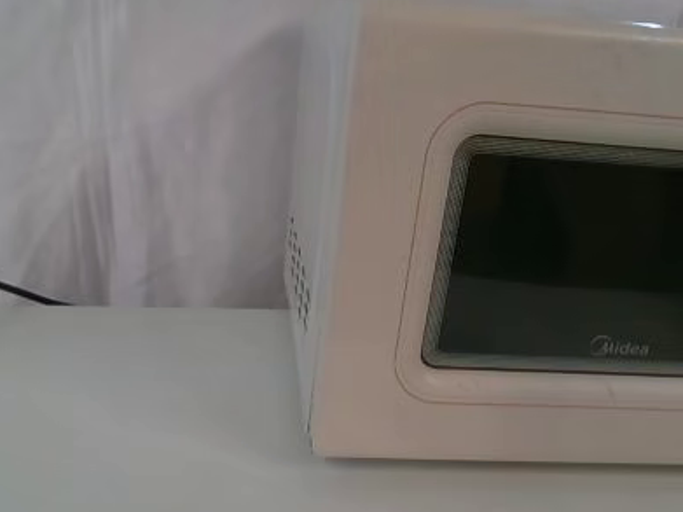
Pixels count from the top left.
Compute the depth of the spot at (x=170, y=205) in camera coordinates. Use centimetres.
63.4 cm.
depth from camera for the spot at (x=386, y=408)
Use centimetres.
37.3 cm.
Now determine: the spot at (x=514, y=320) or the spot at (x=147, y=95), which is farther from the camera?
The spot at (x=147, y=95).
